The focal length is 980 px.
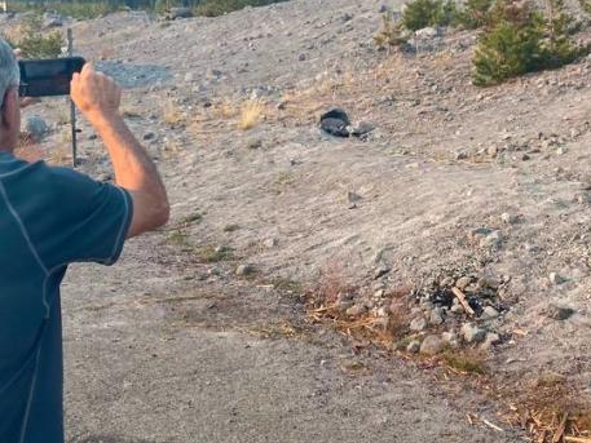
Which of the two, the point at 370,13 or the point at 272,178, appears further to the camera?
the point at 370,13

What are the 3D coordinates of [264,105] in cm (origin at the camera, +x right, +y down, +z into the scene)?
(-47, -182, 1539)

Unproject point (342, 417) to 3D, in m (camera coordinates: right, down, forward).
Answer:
(0.24, 0.99, 4.93)

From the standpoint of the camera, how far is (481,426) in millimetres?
4721

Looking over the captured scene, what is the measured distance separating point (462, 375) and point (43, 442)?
351cm

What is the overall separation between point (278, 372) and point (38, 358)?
3506 millimetres

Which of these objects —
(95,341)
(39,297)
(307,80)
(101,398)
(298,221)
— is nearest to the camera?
(39,297)

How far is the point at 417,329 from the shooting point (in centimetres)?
599

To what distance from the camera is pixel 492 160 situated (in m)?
9.46

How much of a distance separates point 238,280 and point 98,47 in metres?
22.4

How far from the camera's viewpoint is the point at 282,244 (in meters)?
8.28

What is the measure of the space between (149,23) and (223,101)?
1660 centimetres

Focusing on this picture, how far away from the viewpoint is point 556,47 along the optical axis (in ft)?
43.4

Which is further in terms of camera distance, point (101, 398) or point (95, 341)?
point (95, 341)

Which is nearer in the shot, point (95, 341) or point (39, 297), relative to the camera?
point (39, 297)

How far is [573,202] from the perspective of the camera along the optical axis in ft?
23.6

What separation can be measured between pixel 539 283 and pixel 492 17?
10526 millimetres

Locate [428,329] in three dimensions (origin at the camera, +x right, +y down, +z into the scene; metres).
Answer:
(0.82, 0.67, 5.96)

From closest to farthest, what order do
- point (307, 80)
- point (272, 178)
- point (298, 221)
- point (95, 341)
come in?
point (95, 341), point (298, 221), point (272, 178), point (307, 80)

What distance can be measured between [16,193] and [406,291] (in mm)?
4600

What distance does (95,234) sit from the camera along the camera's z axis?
7.23 ft

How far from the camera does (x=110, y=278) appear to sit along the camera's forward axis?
7885 millimetres

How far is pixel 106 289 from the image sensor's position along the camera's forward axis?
7.54m
